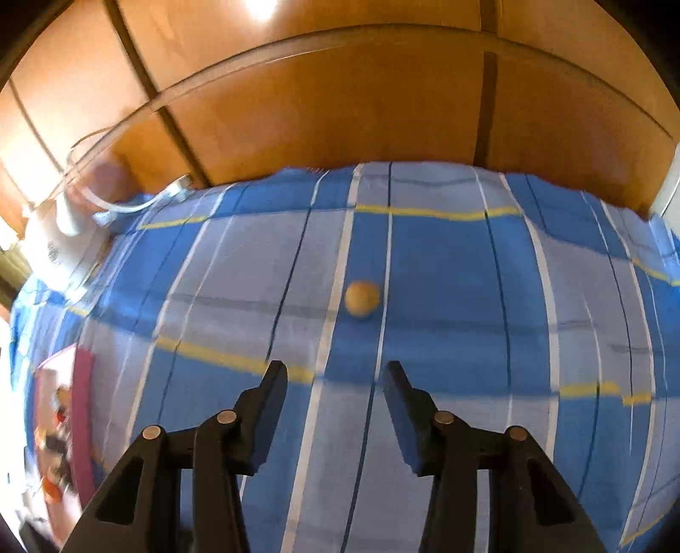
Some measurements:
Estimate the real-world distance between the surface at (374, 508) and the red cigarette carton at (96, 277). I don't see any red cigarette carton in this image.
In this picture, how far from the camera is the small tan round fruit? It's roughly 17.8 centimeters from the lens.
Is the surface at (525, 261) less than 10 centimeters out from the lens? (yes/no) No.
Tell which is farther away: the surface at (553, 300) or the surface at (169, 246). It's the surface at (169, 246).
